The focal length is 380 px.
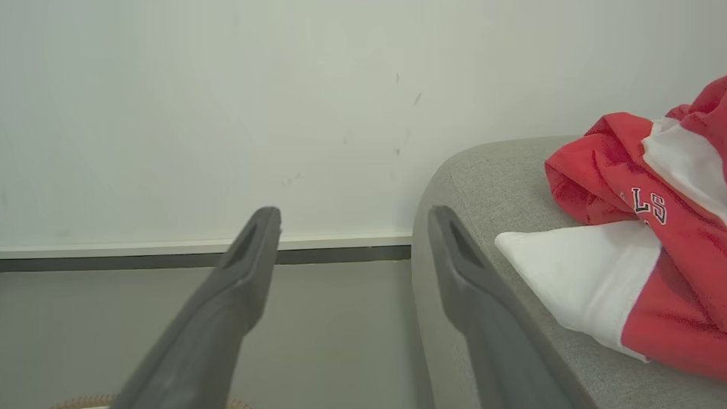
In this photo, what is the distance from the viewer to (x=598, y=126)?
0.355m

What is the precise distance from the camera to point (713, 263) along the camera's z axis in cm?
19.8

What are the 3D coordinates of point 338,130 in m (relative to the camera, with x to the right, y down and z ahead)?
(-0.044, -0.127, 0.637)

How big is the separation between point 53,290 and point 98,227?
0.185 metres

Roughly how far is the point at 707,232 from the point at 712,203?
0.019 metres

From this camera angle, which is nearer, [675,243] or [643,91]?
[675,243]

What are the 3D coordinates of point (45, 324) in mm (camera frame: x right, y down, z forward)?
(-628, 238, 714)

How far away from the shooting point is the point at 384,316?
0.689 metres

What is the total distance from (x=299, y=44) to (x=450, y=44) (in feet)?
0.741

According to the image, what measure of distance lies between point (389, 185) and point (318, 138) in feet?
0.515

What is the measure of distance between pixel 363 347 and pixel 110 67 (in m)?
0.614

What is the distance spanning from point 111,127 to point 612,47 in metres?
0.826

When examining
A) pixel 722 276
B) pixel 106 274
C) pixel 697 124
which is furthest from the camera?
pixel 106 274

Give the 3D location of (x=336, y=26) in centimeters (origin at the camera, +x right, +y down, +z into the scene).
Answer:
(-4.1, -26.1, 54.5)

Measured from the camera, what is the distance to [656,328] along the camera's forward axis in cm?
19.7

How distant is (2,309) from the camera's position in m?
0.752

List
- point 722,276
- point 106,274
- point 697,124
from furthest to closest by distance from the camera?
point 106,274 > point 697,124 > point 722,276

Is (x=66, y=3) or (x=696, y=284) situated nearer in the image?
(x=696, y=284)

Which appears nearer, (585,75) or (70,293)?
(585,75)

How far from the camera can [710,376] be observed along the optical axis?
192 millimetres

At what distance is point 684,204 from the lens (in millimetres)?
235

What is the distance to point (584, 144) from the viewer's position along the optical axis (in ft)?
1.075

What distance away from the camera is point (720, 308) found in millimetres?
185
